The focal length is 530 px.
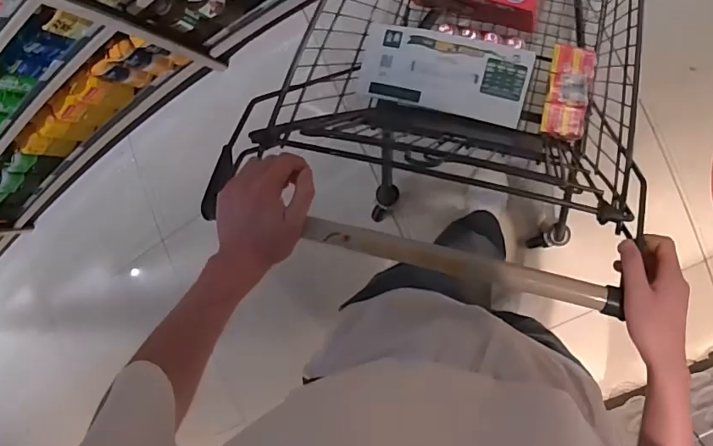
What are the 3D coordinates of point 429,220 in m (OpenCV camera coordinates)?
(0.196, -0.008, 1.404)

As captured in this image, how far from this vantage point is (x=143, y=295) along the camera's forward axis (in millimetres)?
1709

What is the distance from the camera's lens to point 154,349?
49.7 cm

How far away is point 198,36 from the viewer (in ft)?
4.685

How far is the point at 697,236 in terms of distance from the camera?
1.243 meters

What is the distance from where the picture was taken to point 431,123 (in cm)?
79.4

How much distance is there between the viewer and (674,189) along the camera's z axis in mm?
1264

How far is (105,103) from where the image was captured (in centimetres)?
150.4

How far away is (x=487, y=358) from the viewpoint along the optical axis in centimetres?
48.0

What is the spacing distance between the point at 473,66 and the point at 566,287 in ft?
1.418

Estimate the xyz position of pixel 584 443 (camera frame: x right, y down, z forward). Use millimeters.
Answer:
(153, 151, 311)

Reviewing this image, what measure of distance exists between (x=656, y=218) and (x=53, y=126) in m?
1.871

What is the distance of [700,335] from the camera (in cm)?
127.6

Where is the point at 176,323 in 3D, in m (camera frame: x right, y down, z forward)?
(-0.188, 0.095, 0.509)
